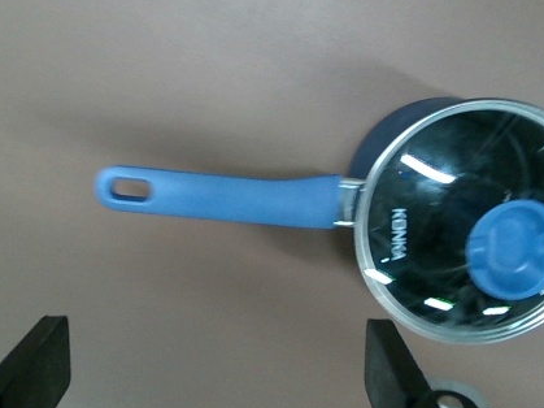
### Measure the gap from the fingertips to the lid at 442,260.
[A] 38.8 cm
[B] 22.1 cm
[B]

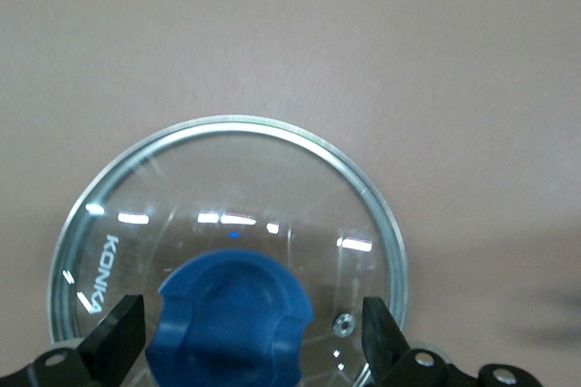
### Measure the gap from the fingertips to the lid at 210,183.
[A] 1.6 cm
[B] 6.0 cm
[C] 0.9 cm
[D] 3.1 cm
[B]

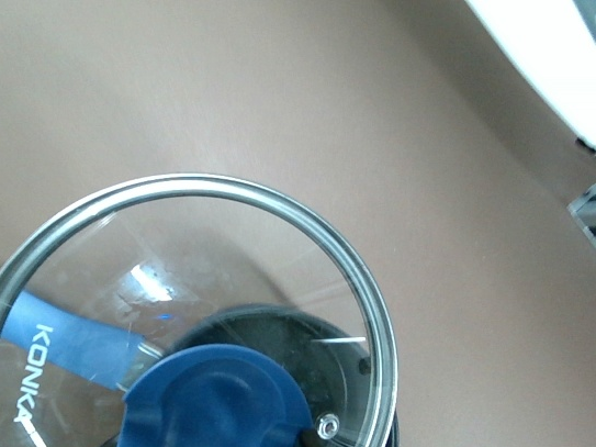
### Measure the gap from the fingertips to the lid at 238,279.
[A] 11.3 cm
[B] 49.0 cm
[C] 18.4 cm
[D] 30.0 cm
[C]

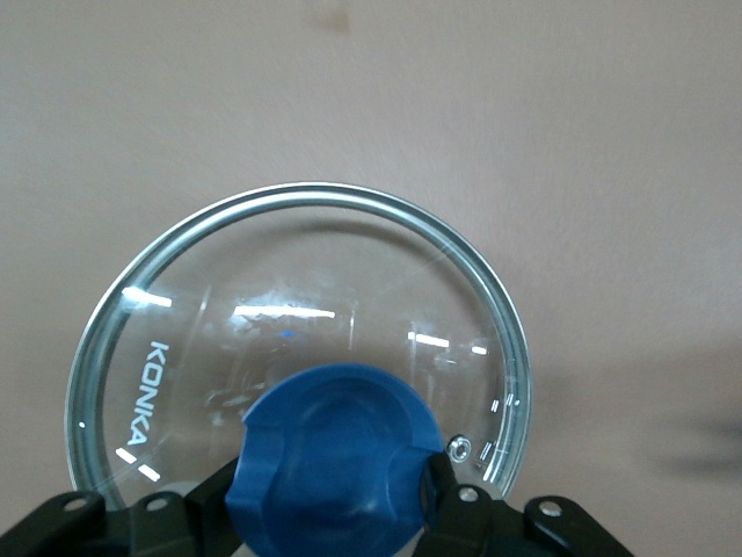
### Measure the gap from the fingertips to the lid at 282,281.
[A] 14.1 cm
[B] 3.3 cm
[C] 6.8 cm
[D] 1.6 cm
[C]

